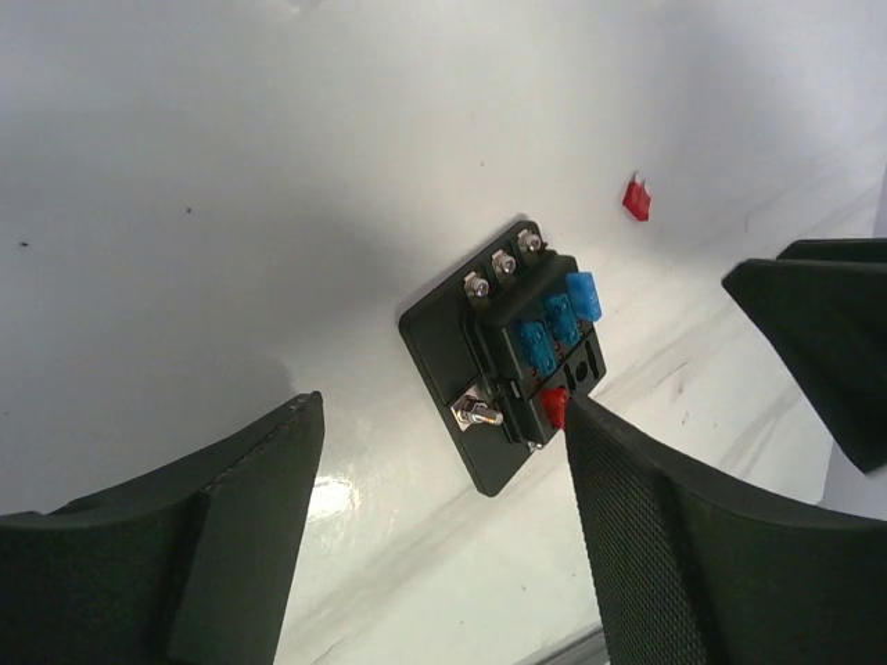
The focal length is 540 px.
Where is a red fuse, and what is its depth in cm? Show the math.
Location: (635, 201)
Opposite edges: (635, 217), (639, 177)
Size in pixels = sqrt((639 - 635)**2 + (217 - 177)**2) = 40 px
True size ~ 2.0 cm
Distance from the camera = focal length * true size / size in pixels = 540 * 2.0 / 40 = 27.0 cm
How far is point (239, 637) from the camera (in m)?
0.096
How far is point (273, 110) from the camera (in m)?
0.140
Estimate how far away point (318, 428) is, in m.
0.145
